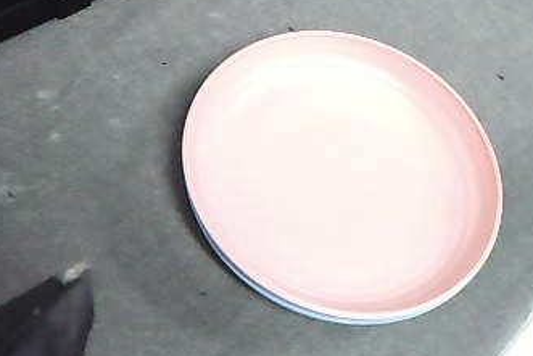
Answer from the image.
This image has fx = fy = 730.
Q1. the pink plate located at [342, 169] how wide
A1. It's about 20.1 centimeters across.

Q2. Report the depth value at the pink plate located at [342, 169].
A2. I'd say 47.4 centimeters.

